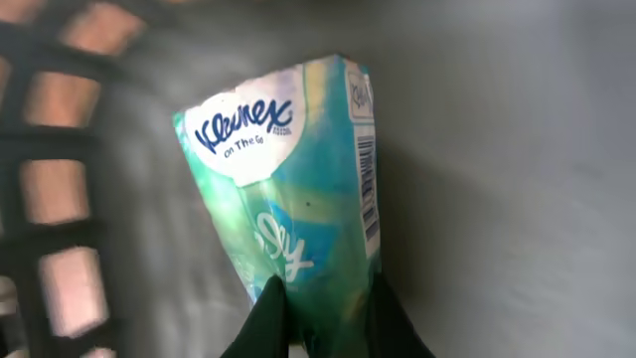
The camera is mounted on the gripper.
Please tell me whether the point at (x=117, y=294) or the point at (x=41, y=242) is farther from the camera. -> Out of the point at (x=117, y=294) and the point at (x=41, y=242), the one further from the camera is the point at (x=117, y=294).
Given the point at (x=131, y=127) and the tissue pack located at (x=287, y=189), return the one farther from the camera. -> Comparing how far the point at (x=131, y=127) and the tissue pack located at (x=287, y=189) are from the camera, the farther is the point at (x=131, y=127).
Quick check: how far is the tissue pack located at (x=287, y=189) from the point at (x=131, y=127) (centimeters)? -> As the crow flies, the tissue pack located at (x=287, y=189) to the point at (x=131, y=127) is 6.6 cm.
In three-dimensional space, how far apart are the point at (x=47, y=75) and the point at (x=41, y=242) (centimeters)? -> In the real scene, the point at (x=47, y=75) and the point at (x=41, y=242) are separated by 4.8 cm, point to point.
Tell me the distance between the camera and the point at (x=18, y=250). Answer in centimeters. -> From the lens, the point at (x=18, y=250) is about 8.8 cm away.
What distance is the point at (x=489, y=94) from the camera at (centimeters)? -> The point at (x=489, y=94) lies at roughly 9.0 cm from the camera.
Depth estimate for the point at (x=391, y=114), please. Answer in centimeters. -> From the lens, the point at (x=391, y=114) is about 9.6 cm away.
Measure how far the point at (x=391, y=114) and the point at (x=18, y=250) are from each other. Answer in centimeters. -> The straight-line distance between the point at (x=391, y=114) and the point at (x=18, y=250) is 11.1 cm.
